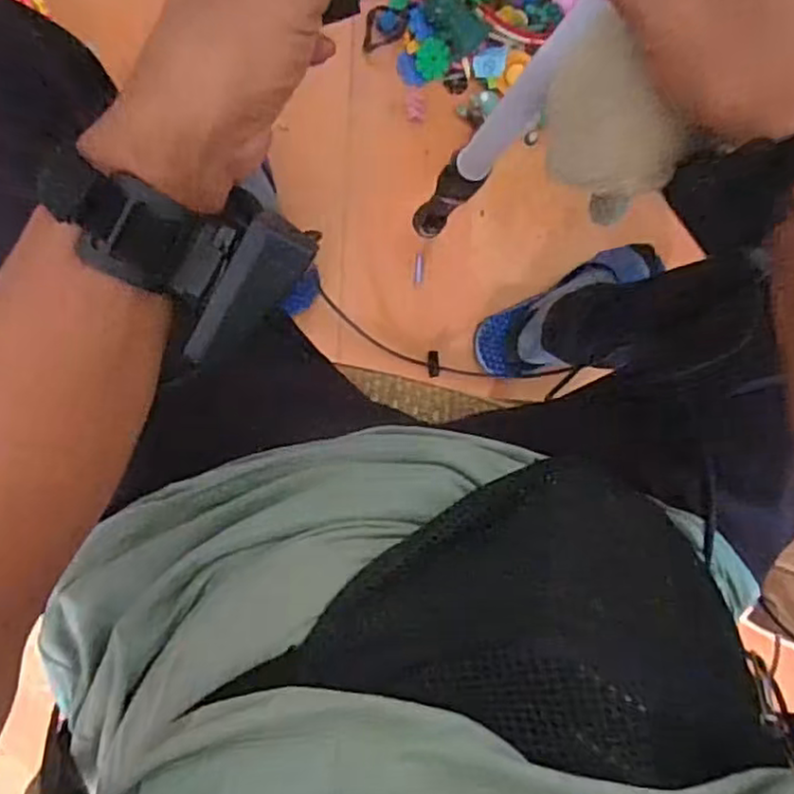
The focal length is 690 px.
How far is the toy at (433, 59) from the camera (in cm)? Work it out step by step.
Edges: (432, 35), (432, 81)
Actual span ≈ 5.7 cm
Span in the image = 81 − 35 = 46 px
Distance from the camera = focal length × actual span / span in the image = 690 × 5.7 / 46 = 85.5 cm
